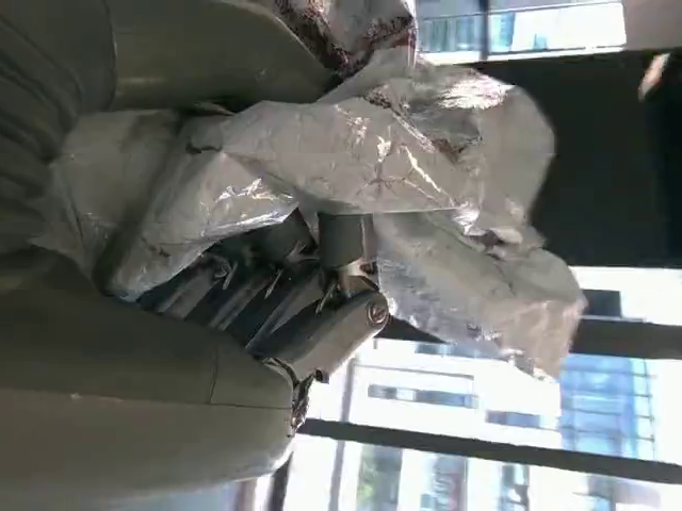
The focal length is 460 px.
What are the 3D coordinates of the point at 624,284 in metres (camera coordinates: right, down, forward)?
(0.156, 0.016, 0.249)

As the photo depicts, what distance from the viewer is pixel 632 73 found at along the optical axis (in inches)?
10.99

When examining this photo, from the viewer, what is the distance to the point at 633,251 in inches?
9.57

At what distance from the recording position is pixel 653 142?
0.260 meters

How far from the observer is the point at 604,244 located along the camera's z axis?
0.248 meters

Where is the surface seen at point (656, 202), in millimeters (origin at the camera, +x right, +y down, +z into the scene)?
(174, -29, 249)

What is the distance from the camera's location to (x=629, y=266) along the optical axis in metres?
0.241

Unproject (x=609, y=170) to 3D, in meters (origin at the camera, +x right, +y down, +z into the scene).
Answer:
(0.154, -0.049, 0.261)

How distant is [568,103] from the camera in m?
0.283

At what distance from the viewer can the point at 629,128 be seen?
26.7cm

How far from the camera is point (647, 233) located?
9.62 inches

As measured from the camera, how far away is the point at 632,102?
0.273 m
